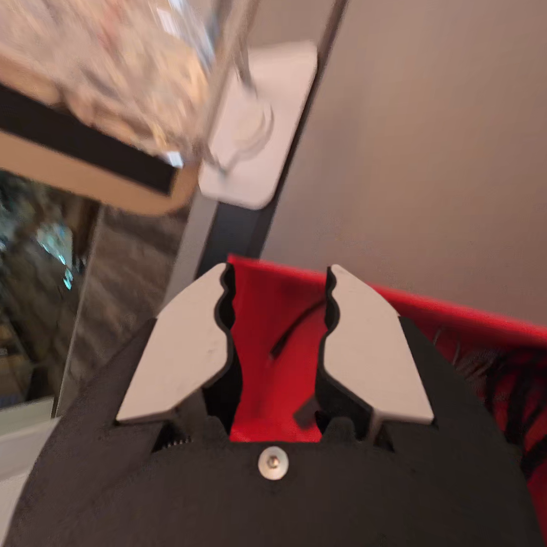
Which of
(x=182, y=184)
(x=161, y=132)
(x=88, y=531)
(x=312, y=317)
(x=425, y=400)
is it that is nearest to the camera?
(x=88, y=531)

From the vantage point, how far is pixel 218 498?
44mm

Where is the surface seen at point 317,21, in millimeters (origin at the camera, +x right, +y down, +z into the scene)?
(61, -339, 360)

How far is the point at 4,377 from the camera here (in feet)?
8.299

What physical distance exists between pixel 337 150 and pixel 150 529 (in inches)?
13.85

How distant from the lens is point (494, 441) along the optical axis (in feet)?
0.175

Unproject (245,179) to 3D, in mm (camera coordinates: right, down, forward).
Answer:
(-41, -141, 395)

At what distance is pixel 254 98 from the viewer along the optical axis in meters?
0.399

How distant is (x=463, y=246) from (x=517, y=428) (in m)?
0.148

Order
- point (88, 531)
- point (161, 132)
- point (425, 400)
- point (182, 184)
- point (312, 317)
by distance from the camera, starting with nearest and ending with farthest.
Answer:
point (88, 531)
point (425, 400)
point (161, 132)
point (182, 184)
point (312, 317)

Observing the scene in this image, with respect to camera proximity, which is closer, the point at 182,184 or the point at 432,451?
the point at 432,451

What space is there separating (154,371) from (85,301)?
9.439 feet

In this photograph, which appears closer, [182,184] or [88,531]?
[88,531]

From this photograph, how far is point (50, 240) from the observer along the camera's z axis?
8.706 feet

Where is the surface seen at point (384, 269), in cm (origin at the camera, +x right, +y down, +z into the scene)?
(12.0, -0.4, 27.0)

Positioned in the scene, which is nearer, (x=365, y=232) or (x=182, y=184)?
(x=182, y=184)

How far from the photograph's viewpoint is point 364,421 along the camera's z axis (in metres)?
0.062

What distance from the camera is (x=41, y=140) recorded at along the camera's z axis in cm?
20.7

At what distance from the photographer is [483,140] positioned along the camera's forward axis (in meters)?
0.235

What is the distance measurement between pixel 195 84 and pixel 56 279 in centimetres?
346.3

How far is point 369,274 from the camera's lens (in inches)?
10.97

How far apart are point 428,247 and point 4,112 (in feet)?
1.177

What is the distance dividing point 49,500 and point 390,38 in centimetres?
43.5
